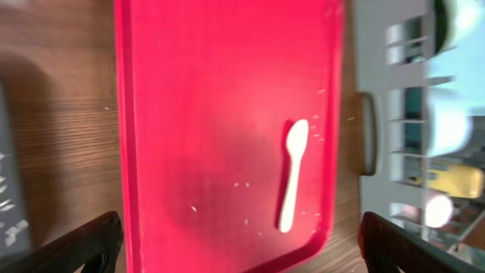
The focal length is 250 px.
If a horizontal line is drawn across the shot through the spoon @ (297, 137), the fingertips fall below it.
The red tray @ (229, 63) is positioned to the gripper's left.
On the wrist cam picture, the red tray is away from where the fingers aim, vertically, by 2.4 cm up.
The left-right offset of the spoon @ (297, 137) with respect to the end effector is 7.4 cm to the right.
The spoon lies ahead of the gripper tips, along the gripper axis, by 23.0 cm.
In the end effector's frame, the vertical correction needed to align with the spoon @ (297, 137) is 7.6 cm down.
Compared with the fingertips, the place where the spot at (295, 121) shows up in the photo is higher.
